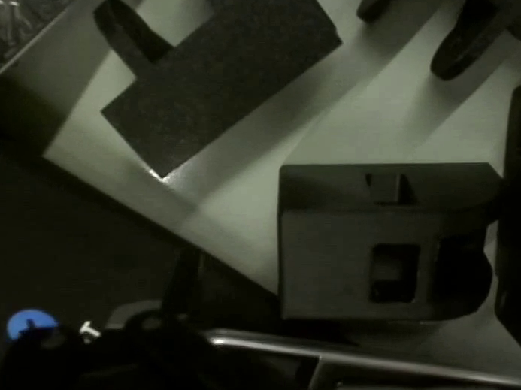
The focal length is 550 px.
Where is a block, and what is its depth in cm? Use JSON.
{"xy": [382, 227], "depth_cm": 18.2}
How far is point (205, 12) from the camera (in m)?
0.201
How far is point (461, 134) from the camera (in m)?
0.213
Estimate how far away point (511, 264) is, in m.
0.154
